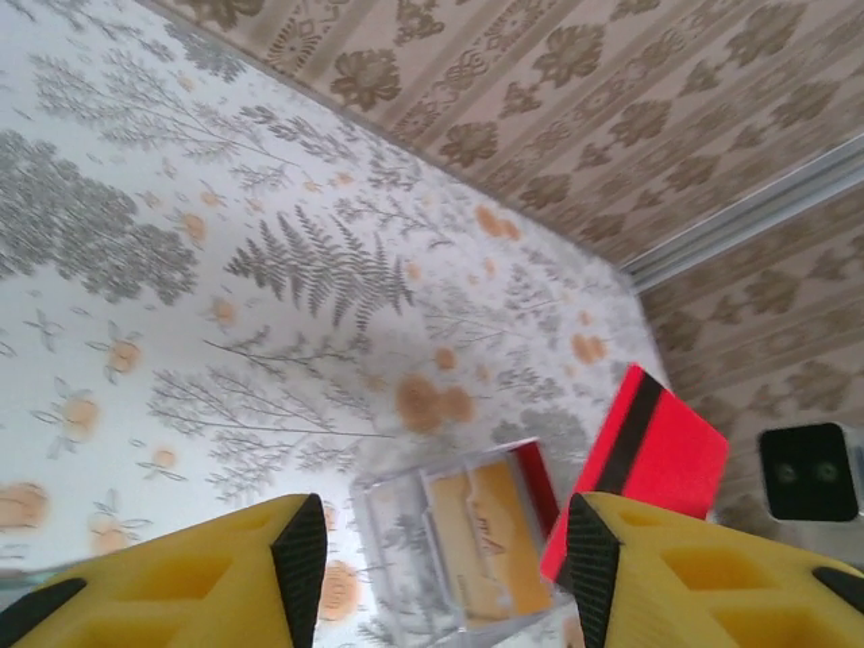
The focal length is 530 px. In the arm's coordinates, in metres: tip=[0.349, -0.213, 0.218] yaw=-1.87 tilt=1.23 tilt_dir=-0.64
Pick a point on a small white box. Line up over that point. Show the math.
Small white box: pixel (807, 473)
Spot straight below the gripper: (107, 628)
Gap right in the picture ~ 0.201 m
Gap up in the picture ~ 0.055 m
Picture right, in the arm's axes = (cos(yaw), sin(yaw)) = (cos(-1.87), sin(-1.87)) = (-0.295, -0.956)
Picture up, in the arm's axes = (-sin(yaw), cos(yaw)) = (0.956, -0.295)
Move = gap right * picture right + gap up * picture up = 0.201 * (-0.295, -0.956) + 0.055 * (0.956, -0.295) = (-0.007, -0.208) m
New position = tip + move = (0.349, -0.213) + (-0.007, -0.208) = (0.342, -0.421) m
Length of the move = sqrt((-0.007)**2 + (-0.208)**2) = 0.208 m
Lined up already (within 0.02 m)? 0.208 >= 0.02, so no
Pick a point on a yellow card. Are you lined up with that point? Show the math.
Yellow card: pixel (479, 540)
Spot straight below the gripper: (107, 628)
Gap right in the picture ~ 0.177 m
Gap up in the picture ~ 0.057 m
Picture right, in the arm's axes = (cos(yaw), sin(yaw)) = (cos(-1.87), sin(-1.87)) = (-0.295, -0.956)
Picture up, in the arm's axes = (-sin(yaw), cos(yaw)) = (0.956, -0.295)
Move = gap right * picture right + gap up * picture up = 0.177 * (-0.295, -0.956) + 0.057 * (0.956, -0.295) = (0.002, -0.186) m
New position = tip + move = (0.349, -0.213) + (0.002, -0.186) = (0.351, -0.399) m
Length of the move = sqrt(0.002**2 + (-0.186)**2) = 0.186 m
Lined up (within 0.02 m)? 0.186 >= 0.02, so no
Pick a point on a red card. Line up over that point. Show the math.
Red card: pixel (668, 459)
Spot straight below the gripper: (107, 628)
Gap right in the picture ~ 0.119 m
Gap up in the picture ~ 0.045 m
Picture right, in the arm's axes = (cos(yaw), sin(yaw)) = (cos(-1.87), sin(-1.87)) = (-0.295, -0.956)
Picture up, in the arm's axes = (-sin(yaw), cos(yaw)) = (0.956, -0.295)
Move = gap right * picture right + gap up * picture up = 0.119 * (-0.295, -0.956) + 0.045 * (0.956, -0.295) = (0.008, -0.127) m
New position = tip + move = (0.349, -0.213) + (0.008, -0.127) = (0.357, -0.340) m
Length of the move = sqrt(0.008**2 + (-0.127)**2) = 0.127 m
Lined up already (within 0.02 m)? 0.127 >= 0.02, so no
